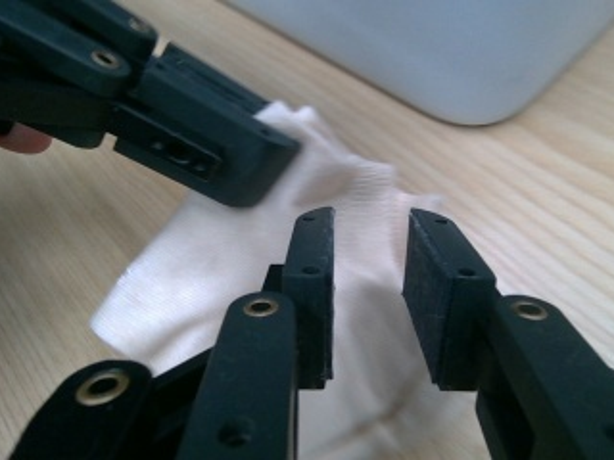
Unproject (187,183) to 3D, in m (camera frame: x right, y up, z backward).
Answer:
(-0.030, 0.012, -0.106)

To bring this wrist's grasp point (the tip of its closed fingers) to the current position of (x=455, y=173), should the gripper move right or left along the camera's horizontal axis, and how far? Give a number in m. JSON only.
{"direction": "right", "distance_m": 0.042}

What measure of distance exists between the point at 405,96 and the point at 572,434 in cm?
15.8

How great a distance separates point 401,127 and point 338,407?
12.1cm

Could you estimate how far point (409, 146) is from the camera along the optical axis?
17.1 centimetres

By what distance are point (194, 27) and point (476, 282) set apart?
22.8cm

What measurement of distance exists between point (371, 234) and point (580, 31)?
13.3cm

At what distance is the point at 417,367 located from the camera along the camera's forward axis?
0.341 feet

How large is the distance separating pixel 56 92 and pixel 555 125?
0.571ft

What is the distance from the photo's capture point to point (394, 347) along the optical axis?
104mm

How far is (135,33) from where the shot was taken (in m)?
0.108

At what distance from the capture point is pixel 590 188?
5.86 inches

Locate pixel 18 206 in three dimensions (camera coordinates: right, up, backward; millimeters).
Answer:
(-119, 10, -181)

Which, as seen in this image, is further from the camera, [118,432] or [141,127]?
[141,127]

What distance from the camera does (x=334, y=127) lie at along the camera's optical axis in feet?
0.596

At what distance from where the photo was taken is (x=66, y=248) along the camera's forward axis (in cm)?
16.7

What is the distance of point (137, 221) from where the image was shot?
0.554ft

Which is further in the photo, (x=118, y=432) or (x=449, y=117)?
(x=449, y=117)

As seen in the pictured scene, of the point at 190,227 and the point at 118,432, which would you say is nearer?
the point at 118,432

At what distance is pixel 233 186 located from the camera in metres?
0.108

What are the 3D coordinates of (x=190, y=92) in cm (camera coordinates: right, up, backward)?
(-2.5, 3.0, -9.4)

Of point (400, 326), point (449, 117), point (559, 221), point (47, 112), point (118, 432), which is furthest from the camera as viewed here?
point (449, 117)

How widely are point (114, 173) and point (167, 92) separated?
0.105 meters

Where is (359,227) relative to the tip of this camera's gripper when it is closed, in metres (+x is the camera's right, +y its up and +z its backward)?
(-0.003, 0.007, -0.001)

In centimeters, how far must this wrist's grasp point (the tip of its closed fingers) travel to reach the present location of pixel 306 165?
2.9

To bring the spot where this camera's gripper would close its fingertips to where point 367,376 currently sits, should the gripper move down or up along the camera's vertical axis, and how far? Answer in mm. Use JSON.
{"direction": "down", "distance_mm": 29}

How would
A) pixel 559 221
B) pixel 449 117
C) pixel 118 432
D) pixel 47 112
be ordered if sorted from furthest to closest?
pixel 449 117, pixel 559 221, pixel 47 112, pixel 118 432
